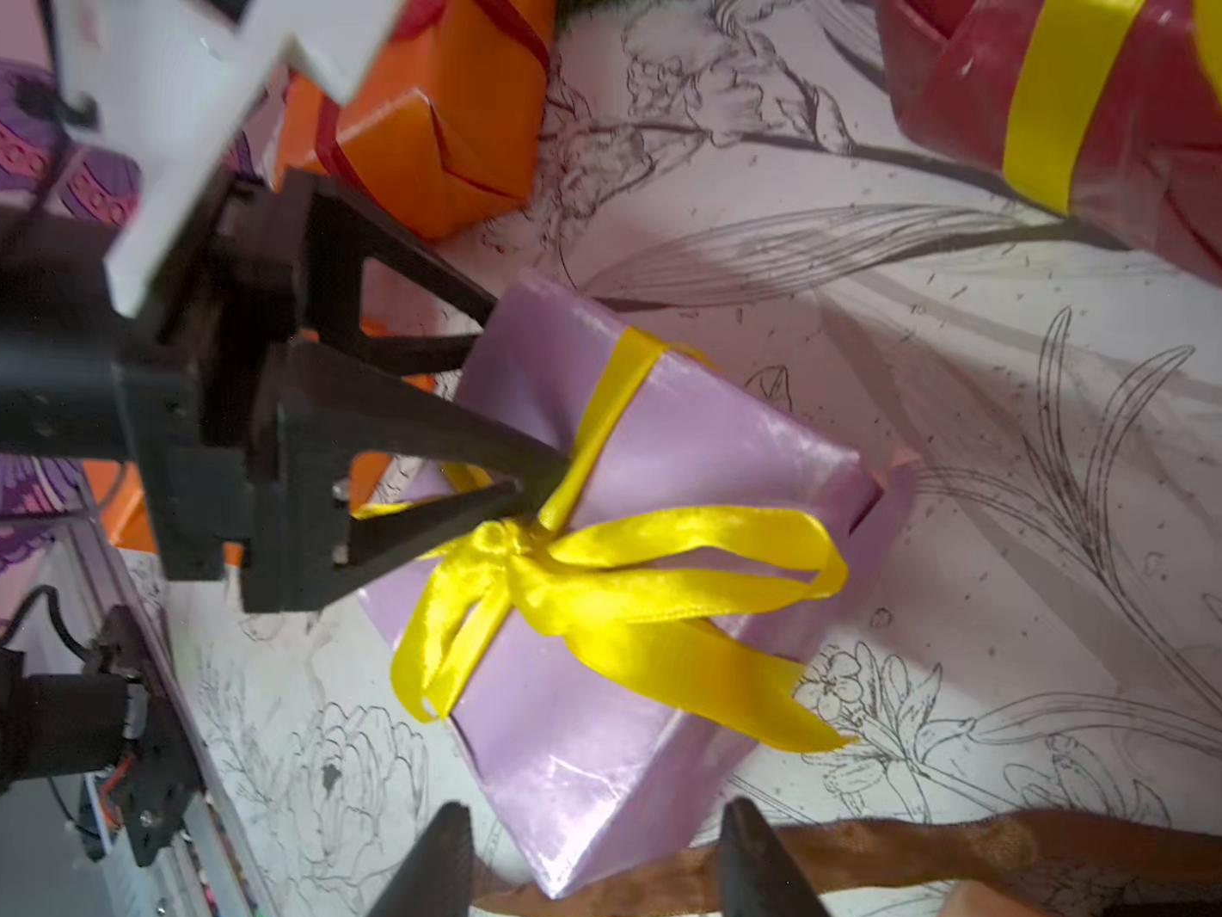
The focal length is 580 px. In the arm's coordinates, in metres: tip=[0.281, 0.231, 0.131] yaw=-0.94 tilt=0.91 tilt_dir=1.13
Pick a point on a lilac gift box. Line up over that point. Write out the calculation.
Lilac gift box: pixel (603, 772)
Going straight down, the gripper lands at: (784, 766)
Gap right in the picture: about -0.026 m
Gap up in the picture: about 0.003 m
Picture right, in the arm's axes = (cos(yaw), sin(yaw)) = (cos(-0.94), sin(-0.94)) = (0.590, -0.808)
Picture up, in the arm's axes = (-sin(yaw), cos(yaw)) = (0.808, 0.590)
Move = gap right * picture right + gap up * picture up = -0.026 * (0.590, -0.808) + 0.003 * (0.808, 0.590) = (-0.013, 0.023) m
New position = tip + move = (0.281, 0.231) + (-0.013, 0.023) = (0.268, 0.254) m
Distance to move = sqrt((-0.013)^2 + 0.023^2) = 0.026 m
Lined up already (within 0.02 m)? 0.026 >= 0.02, so no
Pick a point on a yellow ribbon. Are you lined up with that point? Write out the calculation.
Yellow ribbon: pixel (626, 614)
Going straight down, the gripper lands at: (784, 766)
Gap right in the picture: about -0.013 m
Gap up in the picture: about 0.038 m
Picture right, in the arm's axes = (cos(yaw), sin(yaw)) = (cos(-0.94), sin(-0.94)) = (0.590, -0.808)
Picture up, in the arm's axes = (-sin(yaw), cos(yaw)) = (0.808, 0.590)
Move = gap right * picture right + gap up * picture up = -0.013 * (0.590, -0.808) + 0.038 * (0.808, 0.590) = (0.023, 0.033) m
New position = tip + move = (0.281, 0.231) + (0.023, 0.033) = (0.304, 0.264) m
Distance to move = sqrt(0.023^2 + 0.033^2) = 0.040 m
Lined up (within 0.02 m)? 0.040 >= 0.02, so no
